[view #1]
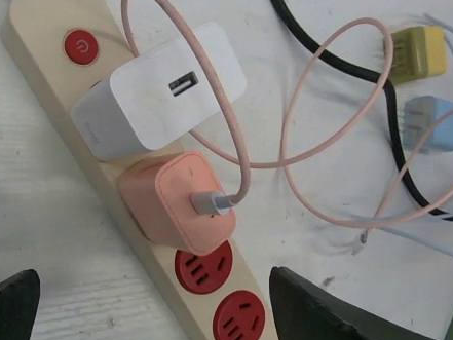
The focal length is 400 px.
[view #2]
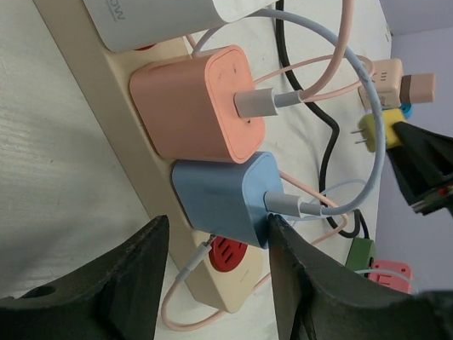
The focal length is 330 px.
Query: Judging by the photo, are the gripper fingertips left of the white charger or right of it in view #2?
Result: right
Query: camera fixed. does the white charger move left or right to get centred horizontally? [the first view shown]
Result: right
